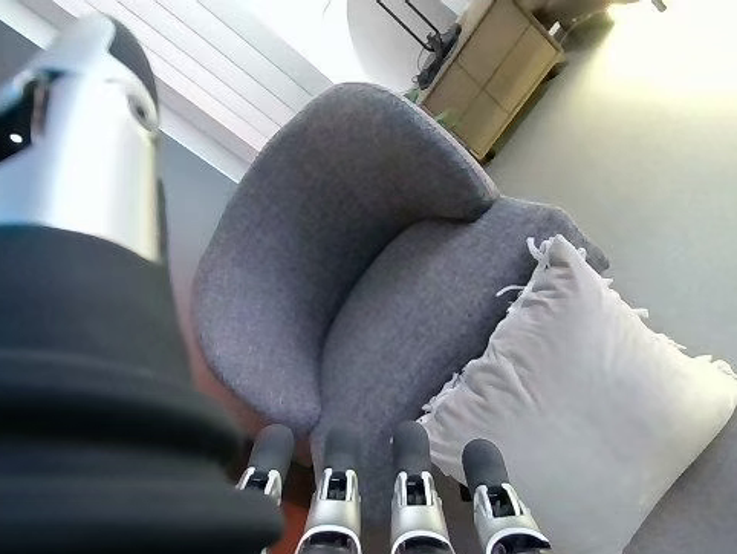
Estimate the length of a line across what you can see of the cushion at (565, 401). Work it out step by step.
Real size ≈ 32.8 cm
Edge pixels: (489, 343), (671, 483)
Size in the image = sqrt((671 - 489)^2 + (483 - 343)^2) = 230 px
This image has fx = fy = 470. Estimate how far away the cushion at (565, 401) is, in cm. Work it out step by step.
Distance = focal length * real size / size in the image = 470 * 32.8 / 230 = 67.0 cm
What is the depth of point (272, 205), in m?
1.281
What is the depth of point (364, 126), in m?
1.000
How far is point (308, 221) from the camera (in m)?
1.279
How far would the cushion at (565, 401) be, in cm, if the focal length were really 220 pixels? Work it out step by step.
Distance = focal length * real size / size in the image = 220 * 32.8 / 230 = 31.4 cm
